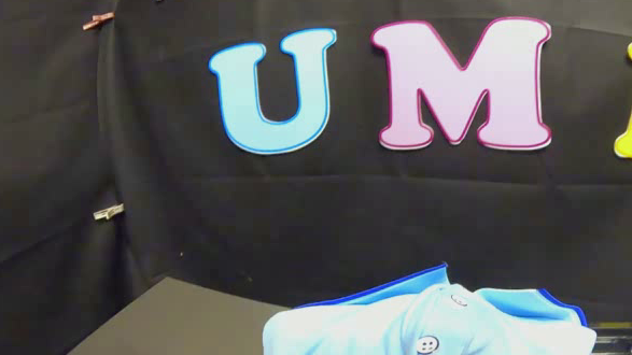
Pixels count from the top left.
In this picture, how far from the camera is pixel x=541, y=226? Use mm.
661 millimeters
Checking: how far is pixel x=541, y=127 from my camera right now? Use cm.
60.2 centimeters
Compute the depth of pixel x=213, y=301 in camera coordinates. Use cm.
47.2 centimeters
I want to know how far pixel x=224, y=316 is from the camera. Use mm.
436 millimeters
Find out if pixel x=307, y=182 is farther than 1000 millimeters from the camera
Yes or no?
no
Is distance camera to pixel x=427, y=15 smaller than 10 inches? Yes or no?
no
